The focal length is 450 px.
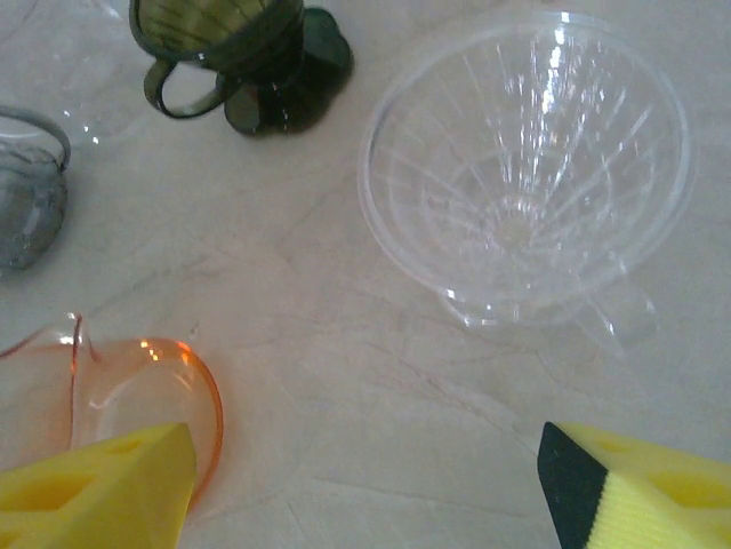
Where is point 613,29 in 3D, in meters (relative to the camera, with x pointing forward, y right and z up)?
(0.238, 0.136, 0.132)

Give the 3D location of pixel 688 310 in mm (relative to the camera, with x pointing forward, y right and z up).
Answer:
(190, 140, -15)

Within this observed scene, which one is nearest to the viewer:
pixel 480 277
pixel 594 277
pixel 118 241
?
pixel 594 277

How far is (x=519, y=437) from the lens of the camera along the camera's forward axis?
19.7 cm

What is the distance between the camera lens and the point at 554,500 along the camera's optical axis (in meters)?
0.087

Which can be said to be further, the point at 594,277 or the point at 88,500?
the point at 594,277

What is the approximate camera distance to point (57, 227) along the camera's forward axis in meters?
0.318

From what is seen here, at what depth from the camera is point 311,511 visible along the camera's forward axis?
21.6cm

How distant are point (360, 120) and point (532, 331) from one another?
15.9cm

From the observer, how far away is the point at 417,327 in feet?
0.741

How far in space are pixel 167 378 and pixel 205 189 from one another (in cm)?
12.3

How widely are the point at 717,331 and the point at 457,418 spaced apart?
0.114 m

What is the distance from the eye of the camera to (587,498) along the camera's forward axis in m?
0.075

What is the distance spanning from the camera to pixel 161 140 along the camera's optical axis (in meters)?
0.326

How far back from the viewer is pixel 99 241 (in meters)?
0.317

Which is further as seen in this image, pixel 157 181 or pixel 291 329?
pixel 157 181

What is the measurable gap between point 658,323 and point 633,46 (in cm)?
14.6

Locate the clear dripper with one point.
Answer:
(525, 170)
